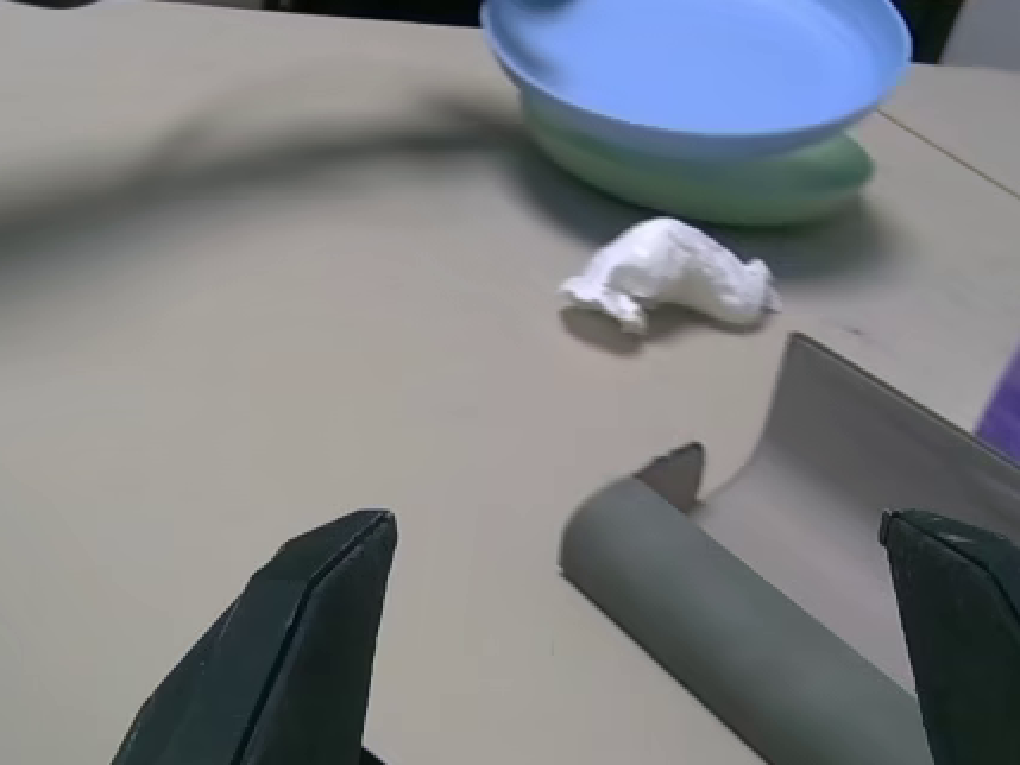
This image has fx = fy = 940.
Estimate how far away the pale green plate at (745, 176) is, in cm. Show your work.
Actual size ≈ 15.1 cm
Opposite edges: (555, 159), (860, 187)
Size in pixels = √((860 - 555)² + (187 - 159)²) = 306 px
Distance from the camera = focal length · actual size / size in pixels = 940 · 15.1 / 306 = 46.4 cm
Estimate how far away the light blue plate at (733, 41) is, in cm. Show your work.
Actual size ≈ 19.0 cm
Opposite edges: (490, 41), (909, 41)
Size in pixels = 909 - 490 = 419 px
Distance from the camera = focal length · actual size / size in pixels = 940 · 19.0 / 419 = 42.6 cm
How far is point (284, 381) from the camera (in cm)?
29.6
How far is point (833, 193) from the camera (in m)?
0.450
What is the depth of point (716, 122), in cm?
42.9
